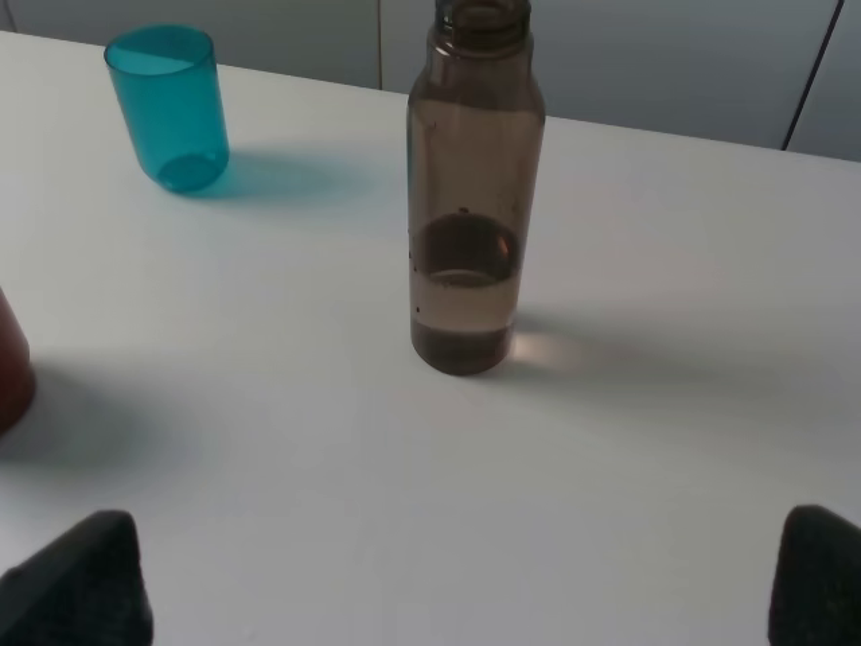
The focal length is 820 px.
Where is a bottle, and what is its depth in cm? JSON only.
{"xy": [476, 104], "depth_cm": 34.2}
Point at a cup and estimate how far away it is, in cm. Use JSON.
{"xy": [159, 63], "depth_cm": 56.3}
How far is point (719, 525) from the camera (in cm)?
41.6
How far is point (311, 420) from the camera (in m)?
0.449
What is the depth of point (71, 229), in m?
0.548
